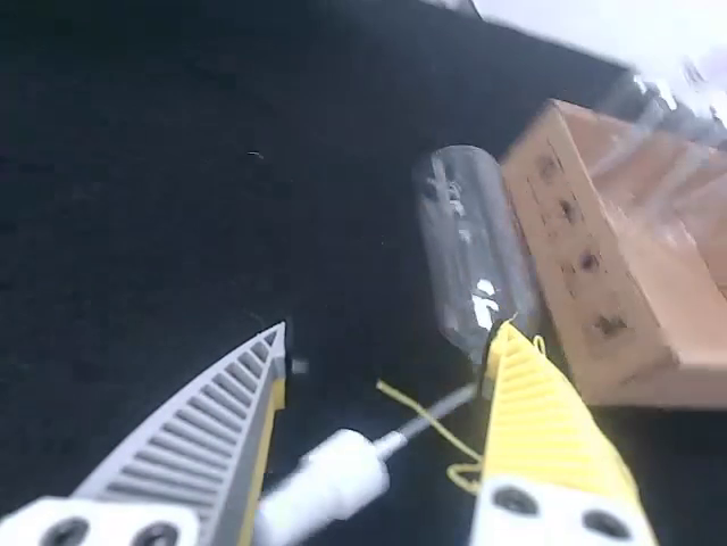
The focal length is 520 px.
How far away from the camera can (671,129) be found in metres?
0.262

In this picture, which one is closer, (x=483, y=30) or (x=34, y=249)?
(x=34, y=249)

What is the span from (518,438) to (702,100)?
234mm

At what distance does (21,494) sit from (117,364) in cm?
4.4

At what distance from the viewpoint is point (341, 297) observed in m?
0.216

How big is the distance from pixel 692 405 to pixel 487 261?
0.429ft

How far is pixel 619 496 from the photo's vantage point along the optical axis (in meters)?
0.077

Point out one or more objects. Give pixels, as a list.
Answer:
- cardboard box [636, 273]
- clear capless bottle [471, 256]

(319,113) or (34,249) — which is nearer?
(34,249)

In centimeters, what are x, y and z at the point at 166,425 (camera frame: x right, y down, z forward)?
(-3.2, 2.8, 9.1)

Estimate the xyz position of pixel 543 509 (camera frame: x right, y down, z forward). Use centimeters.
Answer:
(2.7, 3.4, 7.3)

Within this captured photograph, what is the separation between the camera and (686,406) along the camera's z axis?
0.252 m

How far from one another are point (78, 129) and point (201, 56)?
0.082 m

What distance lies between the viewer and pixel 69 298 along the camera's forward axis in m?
0.176

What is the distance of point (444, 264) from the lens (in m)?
0.231

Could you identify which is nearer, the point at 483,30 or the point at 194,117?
the point at 194,117

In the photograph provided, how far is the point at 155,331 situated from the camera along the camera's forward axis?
0.180 metres

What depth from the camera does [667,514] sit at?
0.702 feet
